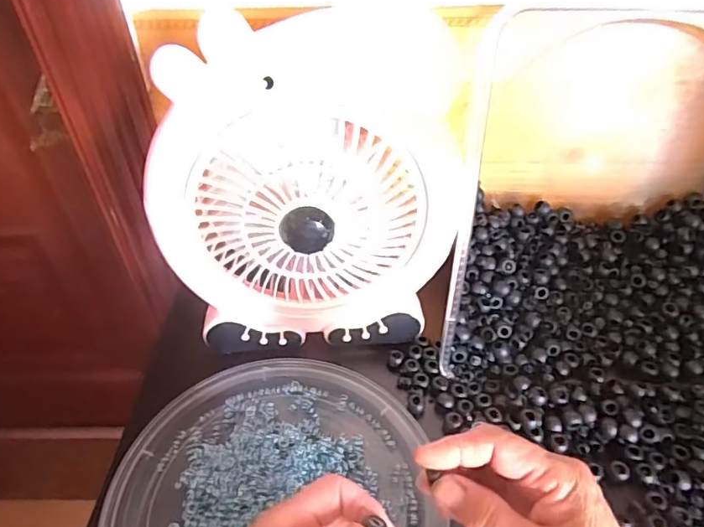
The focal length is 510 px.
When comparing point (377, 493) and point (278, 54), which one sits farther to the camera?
point (377, 493)

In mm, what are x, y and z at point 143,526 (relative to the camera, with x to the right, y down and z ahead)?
(-150, 189, 354)

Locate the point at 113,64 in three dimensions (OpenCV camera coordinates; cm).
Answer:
(-20.8, -17.3, 43.6)

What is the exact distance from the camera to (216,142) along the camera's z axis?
0.35 m

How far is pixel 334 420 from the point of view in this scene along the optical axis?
1.360 feet

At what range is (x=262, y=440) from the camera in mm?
381

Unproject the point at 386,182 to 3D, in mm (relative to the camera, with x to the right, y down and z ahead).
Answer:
(25, -61, 380)

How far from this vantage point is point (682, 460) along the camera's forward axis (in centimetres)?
38.7

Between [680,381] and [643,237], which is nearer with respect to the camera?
[680,381]

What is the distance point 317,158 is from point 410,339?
192 millimetres

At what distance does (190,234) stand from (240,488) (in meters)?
0.20

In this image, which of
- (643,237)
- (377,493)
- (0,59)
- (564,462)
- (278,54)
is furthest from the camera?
(0,59)

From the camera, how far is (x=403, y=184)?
0.38 metres

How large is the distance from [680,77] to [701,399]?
0.28m

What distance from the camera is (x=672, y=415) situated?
0.42 metres

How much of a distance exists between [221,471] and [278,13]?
318 mm

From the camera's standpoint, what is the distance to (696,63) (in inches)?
17.45

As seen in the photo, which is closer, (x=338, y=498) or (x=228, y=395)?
(x=338, y=498)

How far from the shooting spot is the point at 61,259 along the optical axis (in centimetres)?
87.4

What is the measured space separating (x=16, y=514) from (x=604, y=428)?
126.6cm

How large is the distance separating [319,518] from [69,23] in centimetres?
42.4

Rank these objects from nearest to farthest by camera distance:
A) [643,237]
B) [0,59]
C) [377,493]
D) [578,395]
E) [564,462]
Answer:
1. [564,462]
2. [377,493]
3. [578,395]
4. [643,237]
5. [0,59]

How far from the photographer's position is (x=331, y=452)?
0.39 metres
